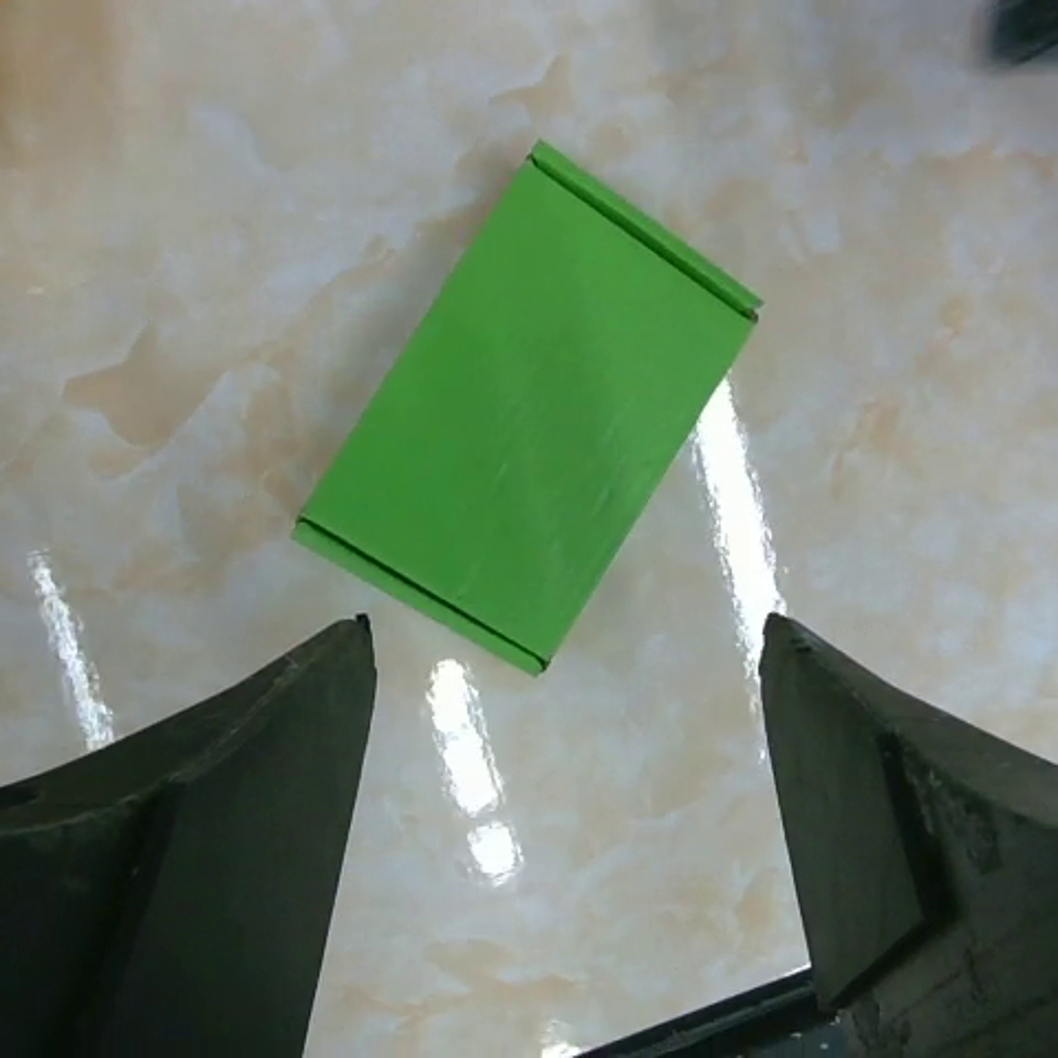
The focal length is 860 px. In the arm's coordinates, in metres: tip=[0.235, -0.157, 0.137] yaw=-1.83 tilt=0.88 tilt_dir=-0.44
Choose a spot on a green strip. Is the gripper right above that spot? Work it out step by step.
Green strip: pixel (549, 159)
Spot straight below the gripper: (496, 595)
Gap right in the image ≈ 0.015 m
Gap up in the image ≈ 0.122 m
Image right, in the arm's axes = (cos(yaw), sin(yaw)) = (cos(-1.83), sin(-1.83)) = (-0.256, -0.967)
Image up, in the arm's axes = (-sin(yaw), cos(yaw)) = (0.967, -0.256)
Move = gap right × image right + gap up × image up = 0.015 × (-0.256, -0.967) + 0.122 × (0.967, -0.256) = (0.114, -0.046) m
Goal = tip + move = (0.235, -0.157) + (0.114, -0.046) = (0.349, -0.203) m
Length of the move = √(0.114² + (-0.046)²) = 0.123 m
Lined up (within 0.02 m)? 0.123 ≥ 0.02, so no
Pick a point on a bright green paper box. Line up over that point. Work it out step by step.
Bright green paper box: pixel (494, 474)
Spot straight below the gripper: (496, 595)
Gap right in the image ≈ -0.001 m
Gap up in the image ≈ 0.034 m
Image right, in the arm's axes = (cos(yaw), sin(yaw)) = (cos(-1.83), sin(-1.83)) = (-0.256, -0.967)
Image up, in the arm's axes = (-sin(yaw), cos(yaw)) = (0.967, -0.256)
Move = gap right × image right + gap up × image up = -0.001 × (-0.256, -0.967) + 0.034 × (0.967, -0.256) = (0.033, -0.008) m
Goal = tip + move = (0.235, -0.157) + (0.033, -0.008) = (0.268, -0.165) m
Length of the move = √(0.033² + (-0.008)²) = 0.034 m
Lined up to begin with (within 0.02 m)? 0.034 ≥ 0.02, so no
